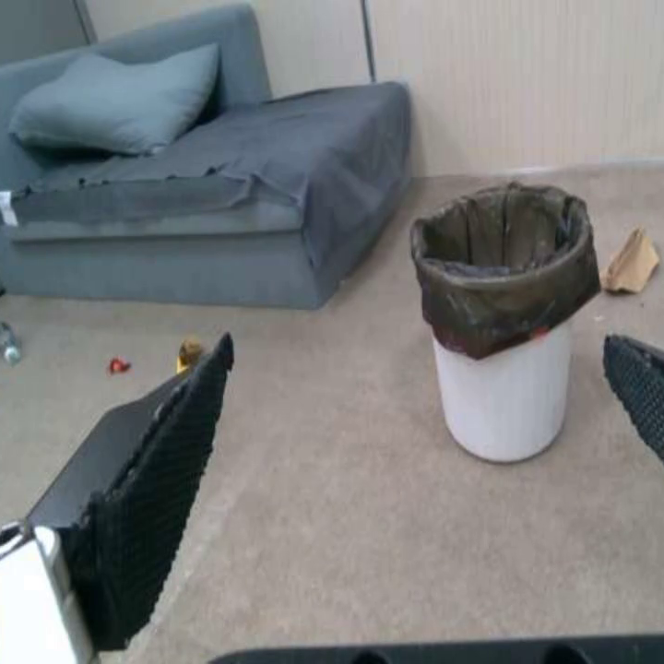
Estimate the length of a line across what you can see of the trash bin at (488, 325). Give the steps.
Actual size ~ 19.4 cm
Endpoints: (433, 336), (576, 310)
Size in the image = sqrt((576 - 433)**2 + (336 - 310)**2) = 145 px
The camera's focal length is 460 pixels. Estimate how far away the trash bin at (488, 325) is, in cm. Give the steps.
Depth = focal length * actual size / size in the image = 460 * 19.4 / 145 = 61.5 cm
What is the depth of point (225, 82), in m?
1.705
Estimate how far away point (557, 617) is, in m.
0.517
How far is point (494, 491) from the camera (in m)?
0.658
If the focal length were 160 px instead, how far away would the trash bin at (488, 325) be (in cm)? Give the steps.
Depth = focal length * actual size / size in the image = 160 * 19.4 / 145 = 21.4 cm
